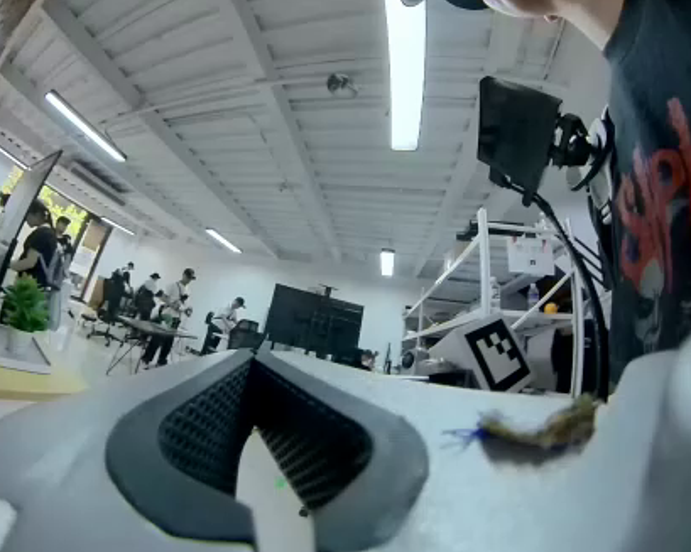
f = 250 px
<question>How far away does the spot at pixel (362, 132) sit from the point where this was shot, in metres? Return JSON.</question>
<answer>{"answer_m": 2.07}</answer>
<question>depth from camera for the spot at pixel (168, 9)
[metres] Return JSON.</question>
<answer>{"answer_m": 0.86}</answer>
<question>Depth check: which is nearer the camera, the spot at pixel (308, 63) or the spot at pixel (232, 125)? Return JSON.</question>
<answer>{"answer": "spot at pixel (308, 63)"}</answer>
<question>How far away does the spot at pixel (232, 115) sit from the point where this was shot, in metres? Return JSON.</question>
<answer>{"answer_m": 1.92}</answer>
